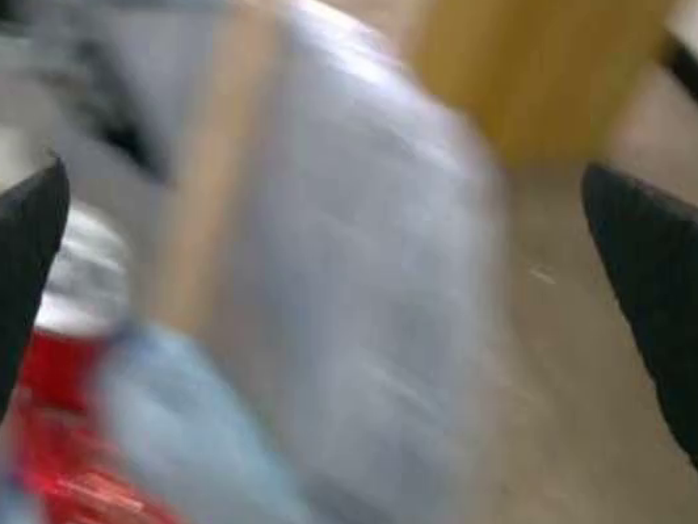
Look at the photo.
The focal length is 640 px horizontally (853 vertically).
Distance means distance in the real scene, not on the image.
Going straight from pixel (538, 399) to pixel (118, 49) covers 57.3 cm.
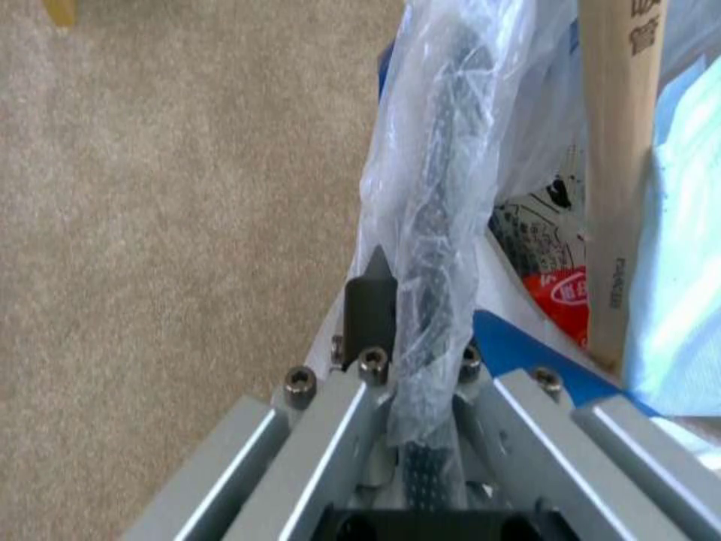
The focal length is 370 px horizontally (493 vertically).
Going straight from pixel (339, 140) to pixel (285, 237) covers 13.5 cm.
